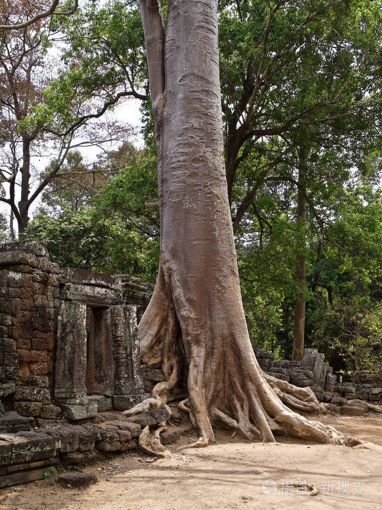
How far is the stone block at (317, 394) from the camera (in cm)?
850.0
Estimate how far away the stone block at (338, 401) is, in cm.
839.8
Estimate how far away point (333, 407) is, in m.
8.039
